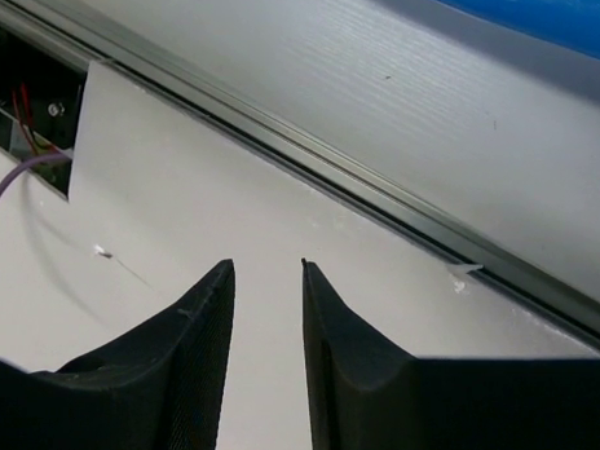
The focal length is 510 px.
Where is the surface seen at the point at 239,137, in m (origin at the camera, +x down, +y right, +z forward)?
(-0.059, -0.041, 0.342)

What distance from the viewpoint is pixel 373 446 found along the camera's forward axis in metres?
0.05

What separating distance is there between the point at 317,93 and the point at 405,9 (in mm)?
70

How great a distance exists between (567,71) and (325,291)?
203mm

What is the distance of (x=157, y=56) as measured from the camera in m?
0.35

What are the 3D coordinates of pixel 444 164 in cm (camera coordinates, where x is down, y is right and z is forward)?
(-3.4, 8.2, 29.0)

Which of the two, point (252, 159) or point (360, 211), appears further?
point (252, 159)

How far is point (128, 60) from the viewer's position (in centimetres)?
36.5

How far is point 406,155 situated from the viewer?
0.30 m

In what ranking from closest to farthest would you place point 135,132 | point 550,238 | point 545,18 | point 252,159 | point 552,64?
point 545,18 → point 552,64 → point 550,238 → point 252,159 → point 135,132

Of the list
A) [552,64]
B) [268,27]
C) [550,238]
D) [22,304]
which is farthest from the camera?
[22,304]

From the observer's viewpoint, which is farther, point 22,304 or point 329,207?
point 22,304

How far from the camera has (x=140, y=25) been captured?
0.35 metres

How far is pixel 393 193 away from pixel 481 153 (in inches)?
2.19

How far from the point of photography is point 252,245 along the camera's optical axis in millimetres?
359

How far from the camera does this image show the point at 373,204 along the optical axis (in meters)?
0.32

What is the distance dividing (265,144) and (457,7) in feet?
0.68

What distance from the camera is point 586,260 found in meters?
0.27

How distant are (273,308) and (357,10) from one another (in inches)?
8.10

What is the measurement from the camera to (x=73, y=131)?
40.8 centimetres

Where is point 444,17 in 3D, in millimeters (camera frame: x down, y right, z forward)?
(-111, 77, 269)

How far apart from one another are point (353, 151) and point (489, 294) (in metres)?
0.12

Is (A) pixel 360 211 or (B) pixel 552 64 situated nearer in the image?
(B) pixel 552 64
